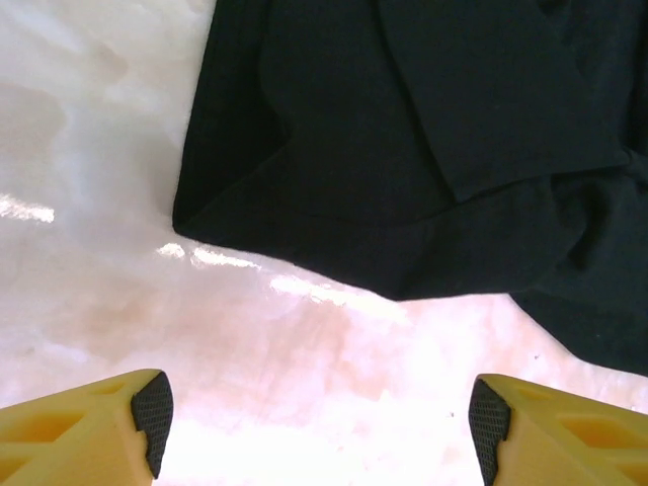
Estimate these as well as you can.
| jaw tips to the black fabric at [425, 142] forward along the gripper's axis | 11 cm. |
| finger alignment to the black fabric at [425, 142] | Right 5 cm, up 4 cm. |
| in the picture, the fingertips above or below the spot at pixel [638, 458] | Above. |
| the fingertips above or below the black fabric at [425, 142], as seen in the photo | Below. |
